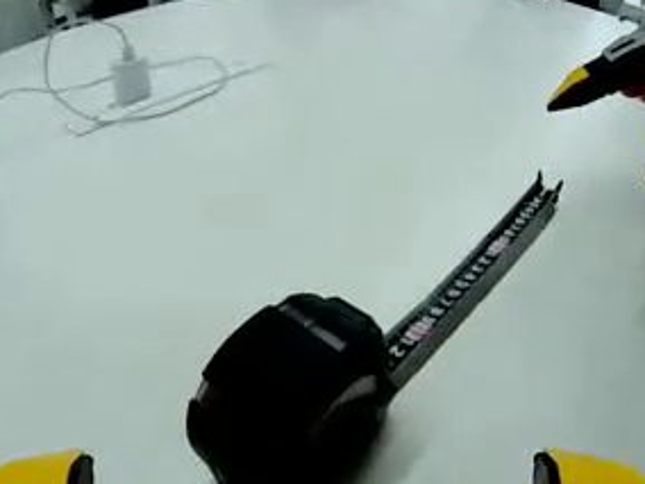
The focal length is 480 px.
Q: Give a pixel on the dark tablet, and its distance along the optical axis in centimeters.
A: I can't spot any dark tablet.
